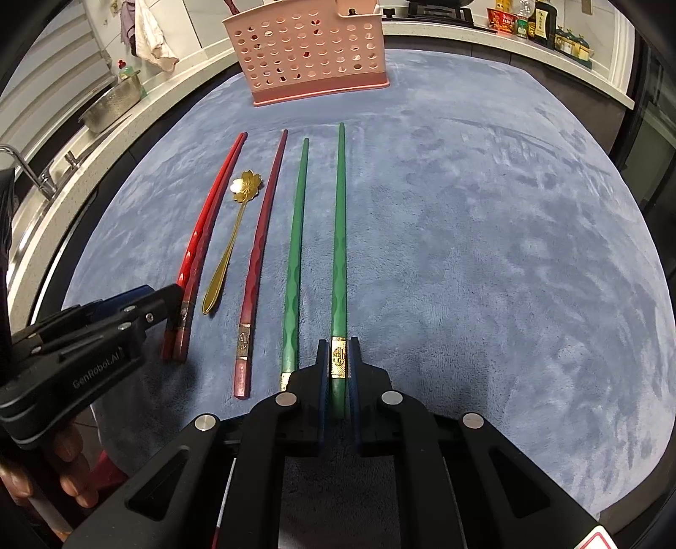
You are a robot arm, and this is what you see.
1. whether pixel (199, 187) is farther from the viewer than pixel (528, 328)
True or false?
true
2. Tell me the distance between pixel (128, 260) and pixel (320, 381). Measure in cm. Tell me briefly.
roughly 23.1 centimeters
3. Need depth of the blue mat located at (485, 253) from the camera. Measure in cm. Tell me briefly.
Its depth is about 13.4 centimeters.
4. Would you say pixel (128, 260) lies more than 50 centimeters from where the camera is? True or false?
false
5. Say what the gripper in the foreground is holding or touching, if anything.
A green chopstick
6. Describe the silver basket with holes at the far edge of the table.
The basket with holes at the far edge of the table is pink, not silver.
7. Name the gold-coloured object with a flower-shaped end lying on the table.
A spoon
